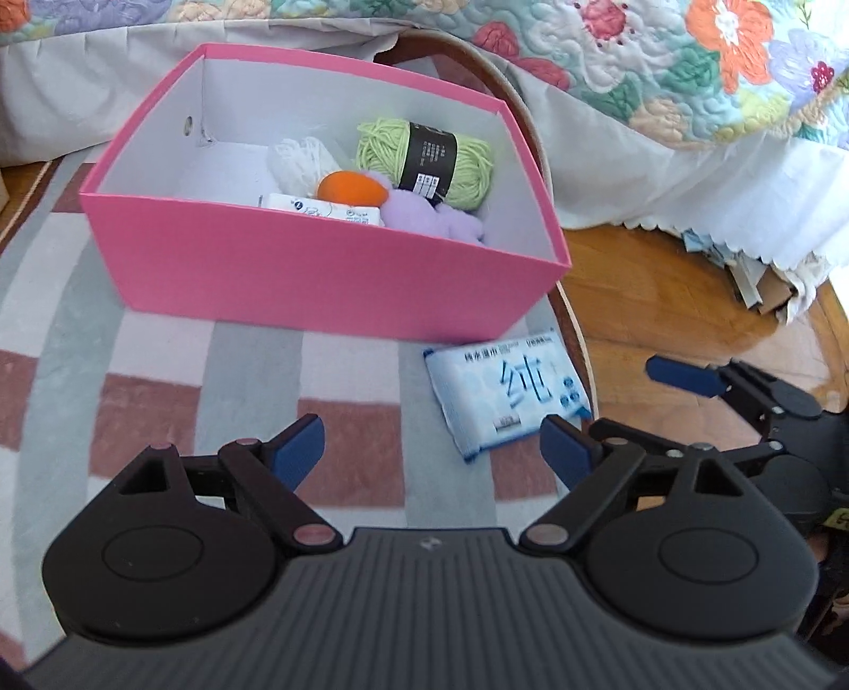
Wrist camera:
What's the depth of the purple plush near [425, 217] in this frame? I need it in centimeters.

30.4 centimeters

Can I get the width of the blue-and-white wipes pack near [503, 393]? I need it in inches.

2.9 inches

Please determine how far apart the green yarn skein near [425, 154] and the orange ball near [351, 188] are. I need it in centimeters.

7.4 centimeters

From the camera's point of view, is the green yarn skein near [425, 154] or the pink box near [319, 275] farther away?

the green yarn skein

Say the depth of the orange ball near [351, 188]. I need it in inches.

10.8 inches

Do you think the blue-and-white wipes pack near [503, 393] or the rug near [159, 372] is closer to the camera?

the rug

